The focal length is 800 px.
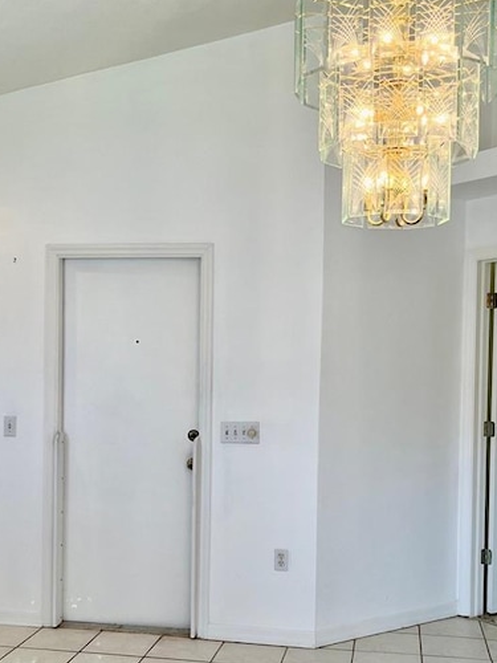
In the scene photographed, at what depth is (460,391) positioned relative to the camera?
14.6ft

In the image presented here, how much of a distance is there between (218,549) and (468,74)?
2559mm

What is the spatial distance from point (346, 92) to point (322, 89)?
11 cm

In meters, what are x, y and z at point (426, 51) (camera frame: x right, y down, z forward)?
(0.49, -0.77, 2.26)

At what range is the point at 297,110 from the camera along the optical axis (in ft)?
13.0

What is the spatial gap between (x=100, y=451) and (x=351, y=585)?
148 cm

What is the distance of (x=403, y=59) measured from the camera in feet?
7.42

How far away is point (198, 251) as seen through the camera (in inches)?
159

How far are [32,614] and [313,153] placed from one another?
2.78 meters

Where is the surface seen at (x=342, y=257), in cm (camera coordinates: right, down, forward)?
(46, -36, 398)

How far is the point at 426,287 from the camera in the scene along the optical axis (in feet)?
14.1

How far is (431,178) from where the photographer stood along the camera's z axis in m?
2.39

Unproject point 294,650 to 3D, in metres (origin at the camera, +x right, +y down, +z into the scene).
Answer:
(0.23, 1.56, 3.81)

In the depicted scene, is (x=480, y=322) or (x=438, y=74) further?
(x=480, y=322)

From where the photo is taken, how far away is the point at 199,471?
13.1ft

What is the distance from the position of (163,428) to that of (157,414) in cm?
8

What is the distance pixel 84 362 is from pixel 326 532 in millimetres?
1534

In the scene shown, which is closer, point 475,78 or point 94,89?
point 475,78

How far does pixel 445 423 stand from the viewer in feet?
14.3

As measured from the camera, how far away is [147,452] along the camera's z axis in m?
4.12

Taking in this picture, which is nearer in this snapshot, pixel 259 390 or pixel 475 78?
pixel 475 78
